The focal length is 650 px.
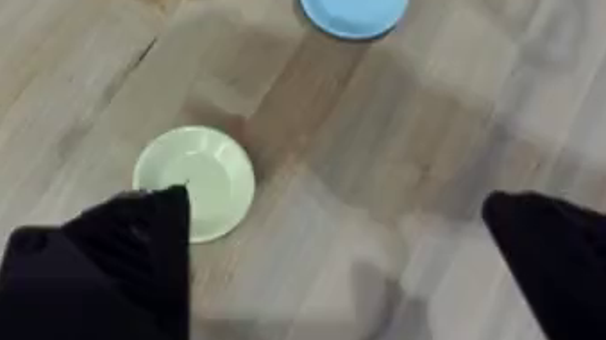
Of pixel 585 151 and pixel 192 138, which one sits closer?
pixel 192 138

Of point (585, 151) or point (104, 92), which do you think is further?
point (585, 151)

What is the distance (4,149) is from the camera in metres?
0.418

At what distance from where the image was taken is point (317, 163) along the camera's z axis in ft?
1.470

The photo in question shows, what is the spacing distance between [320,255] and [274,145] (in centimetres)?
8.0

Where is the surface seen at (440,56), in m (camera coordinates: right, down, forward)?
(0.096, -0.081, 0.488)

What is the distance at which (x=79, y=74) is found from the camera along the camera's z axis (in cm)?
44.3

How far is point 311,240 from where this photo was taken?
1.413 ft

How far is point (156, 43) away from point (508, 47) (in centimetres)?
25.3

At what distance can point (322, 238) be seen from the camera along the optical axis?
0.432 metres

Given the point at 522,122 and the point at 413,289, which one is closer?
the point at 413,289

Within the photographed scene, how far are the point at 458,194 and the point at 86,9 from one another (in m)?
0.292

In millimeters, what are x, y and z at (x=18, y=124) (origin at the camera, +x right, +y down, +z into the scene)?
(-195, -31, 425)

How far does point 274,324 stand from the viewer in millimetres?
410

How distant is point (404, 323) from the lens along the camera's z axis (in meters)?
0.423

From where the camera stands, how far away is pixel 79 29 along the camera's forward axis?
0.454m

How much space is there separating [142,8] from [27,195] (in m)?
0.161

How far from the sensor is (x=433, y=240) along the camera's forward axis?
443 mm

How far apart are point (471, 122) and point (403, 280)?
4.82 inches

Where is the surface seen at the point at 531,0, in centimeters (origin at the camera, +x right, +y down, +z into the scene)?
(16.5, -12.5, 51.4)

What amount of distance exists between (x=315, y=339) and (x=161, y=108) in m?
0.184
